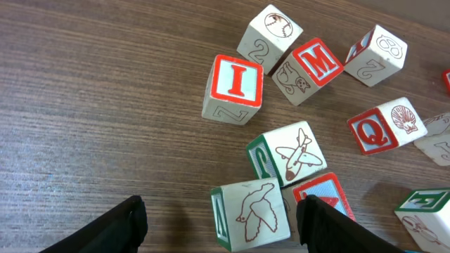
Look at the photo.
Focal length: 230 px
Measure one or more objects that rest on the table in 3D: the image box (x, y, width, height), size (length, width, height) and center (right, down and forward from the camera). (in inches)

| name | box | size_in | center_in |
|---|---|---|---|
| wooden alphabet block | [202, 55, 62, 70] | [1.3, 1.2, 1.3] | [0.1, -0.8, 5.8] |
| wooden alphabet block | [272, 38, 71, 67] | [1.2, 1.2, 1.3] | [2.3, -1.5, 6.6] |

